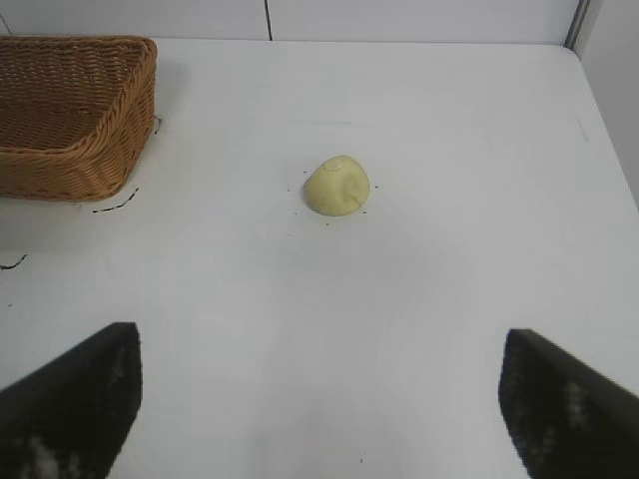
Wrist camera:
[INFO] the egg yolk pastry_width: 59 millimeters
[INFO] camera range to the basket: 594 millimeters
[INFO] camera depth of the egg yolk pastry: 470 millimeters
